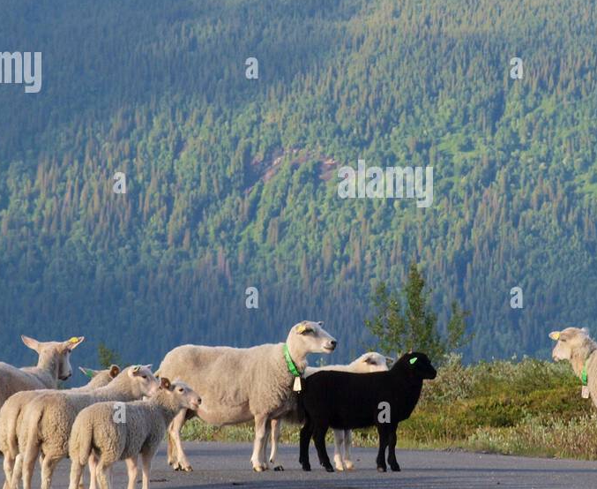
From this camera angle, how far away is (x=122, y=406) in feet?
55.2

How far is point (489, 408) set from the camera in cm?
3691

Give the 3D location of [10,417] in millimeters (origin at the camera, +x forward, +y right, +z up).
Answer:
(17094, -2852, -1707)

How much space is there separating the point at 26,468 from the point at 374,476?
493 centimetres

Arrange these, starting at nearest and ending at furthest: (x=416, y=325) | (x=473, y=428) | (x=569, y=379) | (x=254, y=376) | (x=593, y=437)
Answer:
(x=254, y=376) < (x=593, y=437) < (x=473, y=428) < (x=569, y=379) < (x=416, y=325)

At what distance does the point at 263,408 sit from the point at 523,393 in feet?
70.1

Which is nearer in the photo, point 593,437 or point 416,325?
point 593,437

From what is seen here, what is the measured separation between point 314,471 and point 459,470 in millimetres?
1988

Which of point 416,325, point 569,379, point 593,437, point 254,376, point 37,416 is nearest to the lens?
point 37,416

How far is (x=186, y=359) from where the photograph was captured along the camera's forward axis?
21.8m

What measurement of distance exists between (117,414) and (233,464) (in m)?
6.44

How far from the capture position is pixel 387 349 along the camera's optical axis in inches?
2885

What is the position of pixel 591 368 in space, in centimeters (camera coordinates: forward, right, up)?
(2377, 410, -174)

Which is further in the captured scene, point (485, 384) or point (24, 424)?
point (485, 384)

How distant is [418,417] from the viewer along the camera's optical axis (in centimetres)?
3705

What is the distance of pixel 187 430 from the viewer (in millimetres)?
34012

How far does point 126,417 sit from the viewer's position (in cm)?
1689

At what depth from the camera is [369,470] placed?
2156 cm

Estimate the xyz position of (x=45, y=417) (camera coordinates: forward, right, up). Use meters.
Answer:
(16.70, -2.45, -1.67)

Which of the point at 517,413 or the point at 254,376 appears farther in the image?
the point at 517,413

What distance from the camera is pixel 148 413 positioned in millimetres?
17354

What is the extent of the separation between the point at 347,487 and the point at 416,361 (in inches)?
109

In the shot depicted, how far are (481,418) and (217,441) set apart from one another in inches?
269
